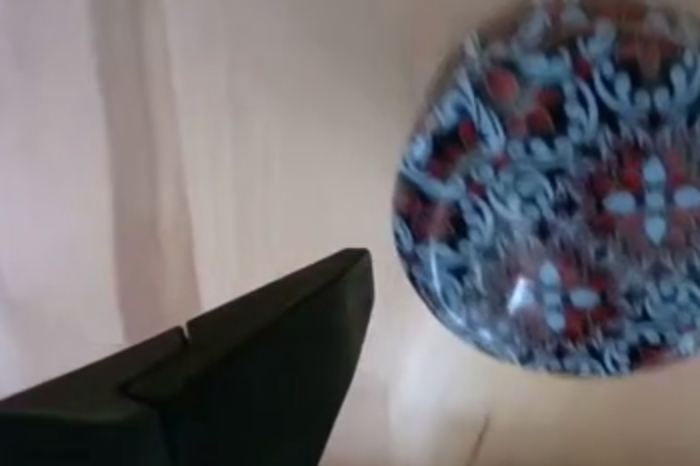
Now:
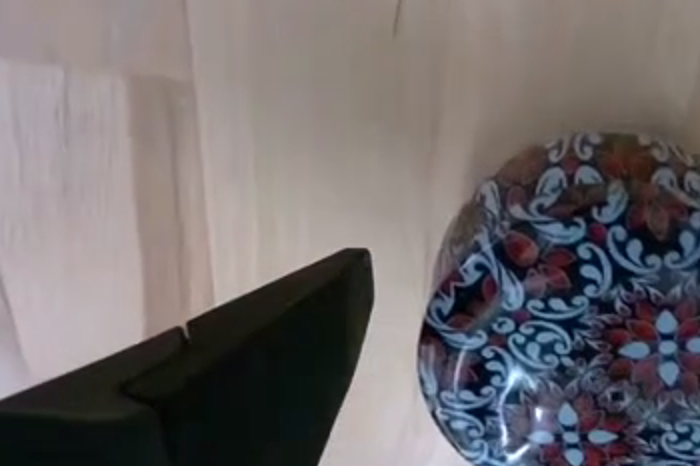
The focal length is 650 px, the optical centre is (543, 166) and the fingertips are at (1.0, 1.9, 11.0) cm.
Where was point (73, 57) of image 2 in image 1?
out of view
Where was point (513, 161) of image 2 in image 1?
[494, 15]
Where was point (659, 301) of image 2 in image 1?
[647, 147]
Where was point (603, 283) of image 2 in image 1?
[588, 125]
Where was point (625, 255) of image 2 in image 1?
[612, 92]
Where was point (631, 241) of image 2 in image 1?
[618, 75]
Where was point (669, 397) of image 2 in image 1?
[654, 254]
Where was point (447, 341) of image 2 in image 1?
[423, 191]
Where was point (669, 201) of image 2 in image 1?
[660, 37]
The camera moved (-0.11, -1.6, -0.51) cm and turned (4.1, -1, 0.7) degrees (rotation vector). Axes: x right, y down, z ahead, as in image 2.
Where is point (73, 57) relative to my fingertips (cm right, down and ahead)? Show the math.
In image 1: out of view, so can't triangulate
Depth by eye ≈ 12.2 cm
Right of the camera ≈ -9.0 cm
Down from the camera ≈ -2.1 cm
From the fingertips = (right, down, depth) - fingertips = (-9.0, -2.1, 12.2) - (1.0, 1.9, 11.0) = (-10.0, -4.0, 1.2) cm
Would the fingertips close on that exact spot? no
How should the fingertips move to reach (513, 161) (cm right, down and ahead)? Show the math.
In image 1: (494, 15)
Lens distortion: small
With the camera's turn undone = (494, 15) rotated by (-4.1, 1, -0.7) degrees = (504, 64)
Shift in y = 64 - 161 = -97 px
Pixels from centre = 64 - 166 = -102 px
Depth = (focal length · move down - pixels from centre · move ahead) / shift = (650 · (-1.6) - (-102) · (-0.51)) / (-97) = (-1040 - 52.02) / (-97) = -1092.02 / (-97) = 11.3 cm
Right of the camera = (x - centre x) · depth / focal length = (513 - 543) · 11.3 / 650 = -0.5 cm
Down from the camera = (y - centre y) · depth / focal length = (161 - 166) · 11.3 / 650 = -0.1 cm
From the fingertips = (right, down, depth) - fingertips = (-0.5, -0.1, 11.3) - (1.0, 1.9, 11.0) = (-1.5, -2.0, 0.3) cm
Would the fingertips close on that exact spot? no
